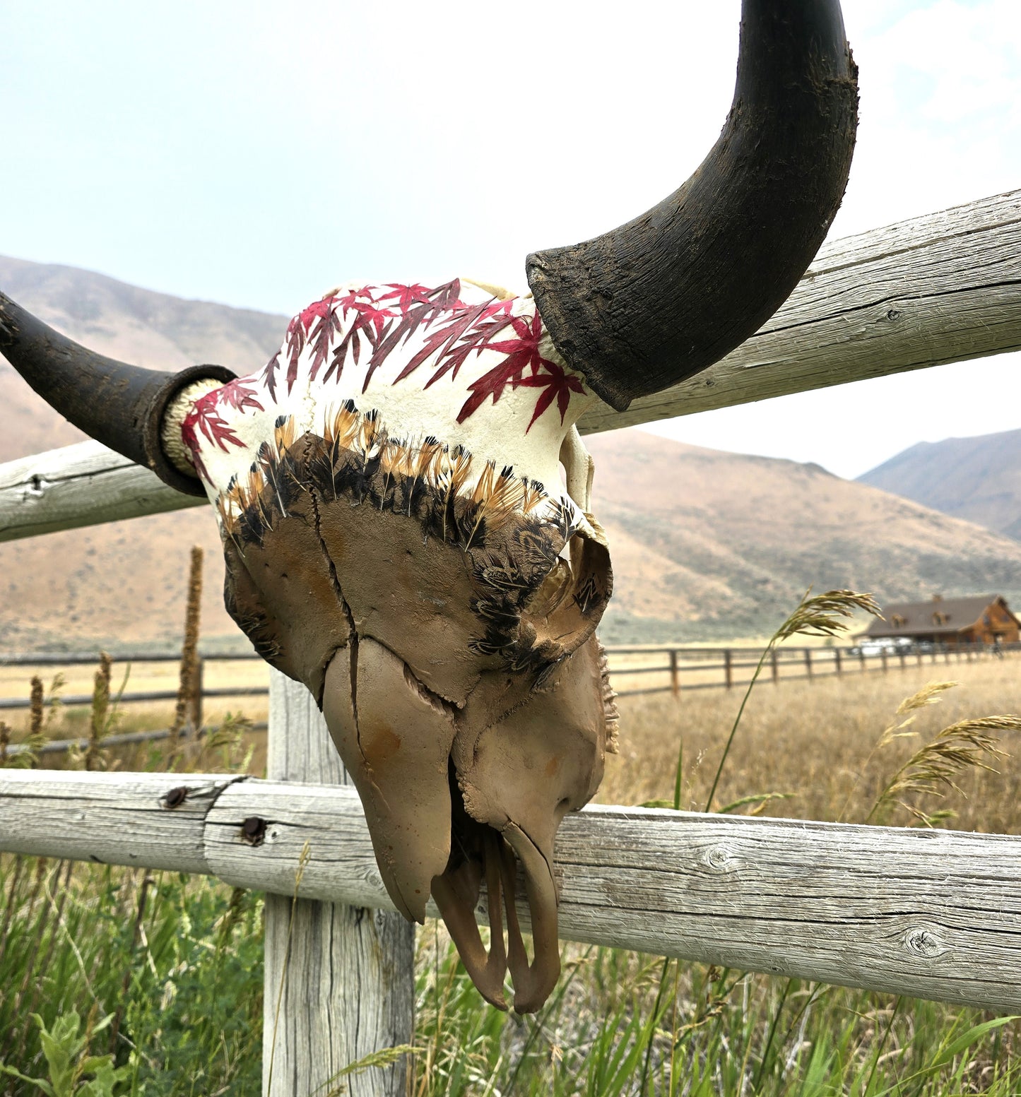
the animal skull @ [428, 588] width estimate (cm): 25.2
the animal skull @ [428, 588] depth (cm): 70.3
